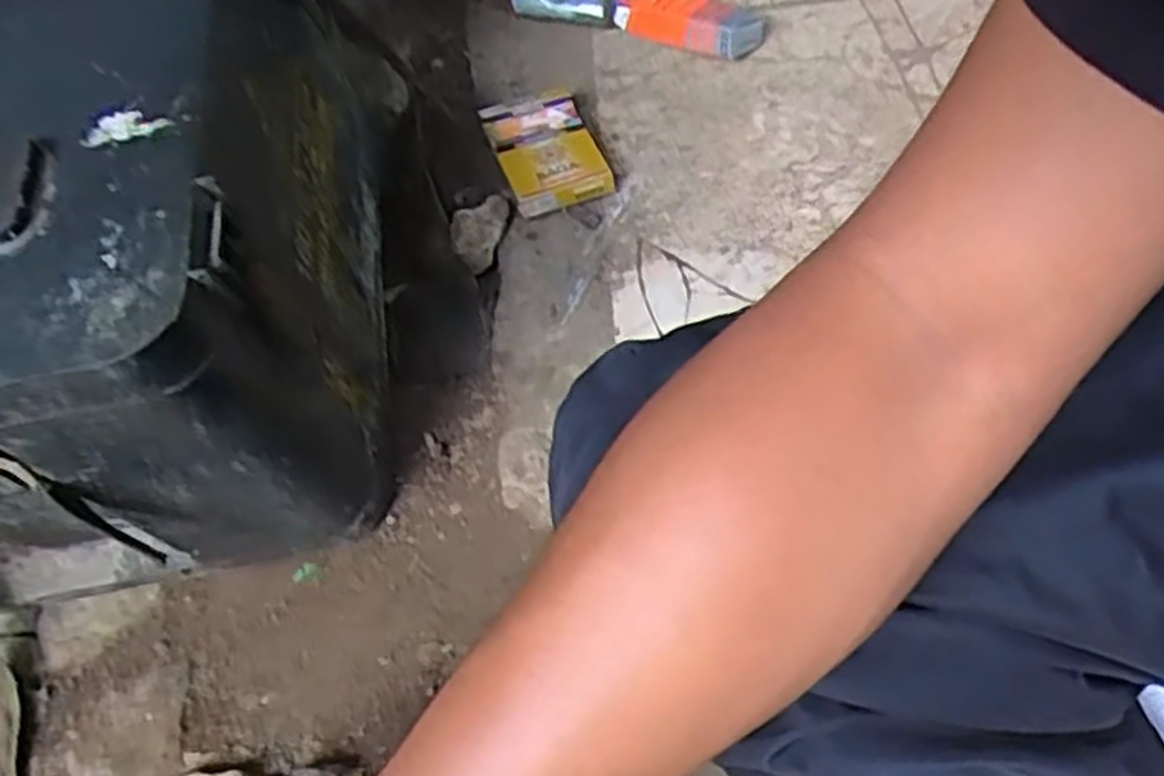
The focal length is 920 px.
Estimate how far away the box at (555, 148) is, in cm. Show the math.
Opposite edges: (526, 99), (572, 206)
Physical size ≈ 8.2 cm
Apparent size = √((572 - 526)² + (206 - 99)²) = 116 px
Distance from the camera = focal length · physical size / apparent size = 920 · 8.2 / 116 = 65.0 cm
